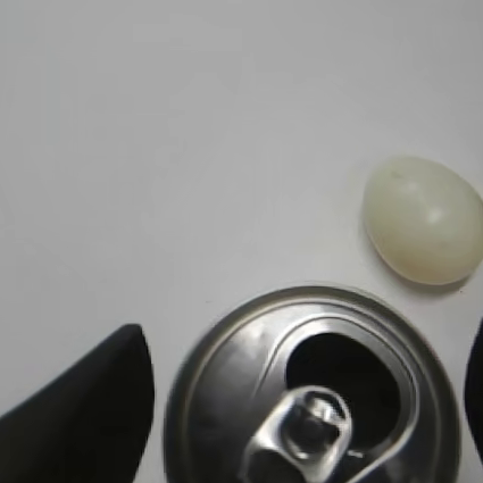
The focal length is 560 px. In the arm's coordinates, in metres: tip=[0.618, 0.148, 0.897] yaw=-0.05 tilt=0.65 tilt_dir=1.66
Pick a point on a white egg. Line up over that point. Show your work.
White egg: at (425, 219)
Spot straight below the gripper: (331, 371)
Offset right in the picture ≈ 0.034 m
Offset up in the picture ≈ 0.050 m
Picture right, in the arm's axes = (cos(yaw), sin(yaw)) = (cos(-0.05), sin(-0.05)) = (0.999, -0.050)
Picture up, in the arm's axes = (-sin(yaw), cos(yaw)) = (0.050, 0.999)
Move = offset right × picture right + offset up × picture up = 0.034 × (0.999, -0.050) + 0.050 × (0.050, 0.999) = (0.036, 0.048) m
Target = tip + move = (0.618, 0.148) + (0.036, 0.048) = (0.654, 0.196) m
Length of the move = √(0.036² + 0.048²) = 0.060 m
Lined up before moving (within 0.02 m)? 0.060 ≥ 0.02, so no
